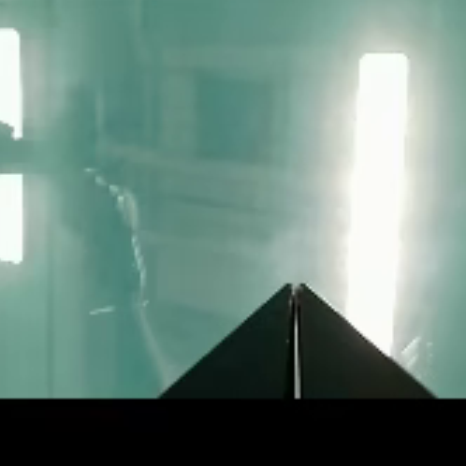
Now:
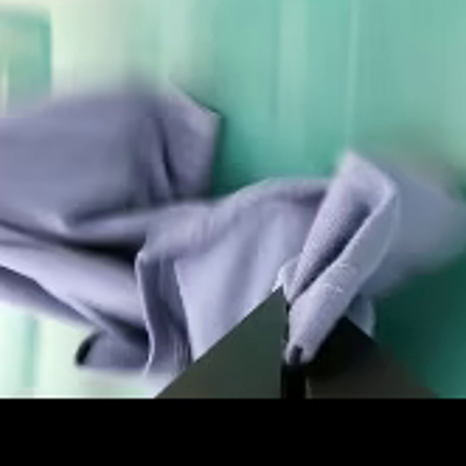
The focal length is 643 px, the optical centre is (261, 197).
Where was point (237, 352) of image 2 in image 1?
on the gripper
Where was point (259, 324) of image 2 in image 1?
on the gripper
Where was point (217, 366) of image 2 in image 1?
on the gripper
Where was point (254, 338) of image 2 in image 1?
on the gripper
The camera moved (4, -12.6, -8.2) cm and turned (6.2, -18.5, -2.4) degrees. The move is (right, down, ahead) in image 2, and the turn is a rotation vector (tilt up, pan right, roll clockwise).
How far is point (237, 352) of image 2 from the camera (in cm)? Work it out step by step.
In image 1: it moves with the camera, so can't triangulate
Depth ≈ 14.7 cm
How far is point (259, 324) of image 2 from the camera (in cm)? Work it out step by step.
In image 1: it moves with the camera, so can't triangulate
Depth ≈ 16.4 cm
